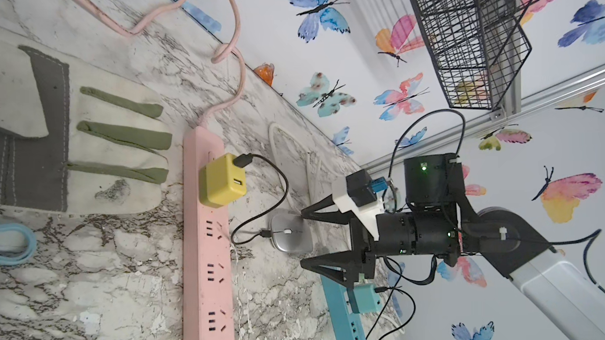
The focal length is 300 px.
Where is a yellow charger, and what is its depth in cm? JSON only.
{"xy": [222, 180], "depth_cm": 28.9}
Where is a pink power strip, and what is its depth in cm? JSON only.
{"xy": [208, 276], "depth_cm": 28.6}
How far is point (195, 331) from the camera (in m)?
0.263
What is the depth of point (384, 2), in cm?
50.1
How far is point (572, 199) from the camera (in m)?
0.669
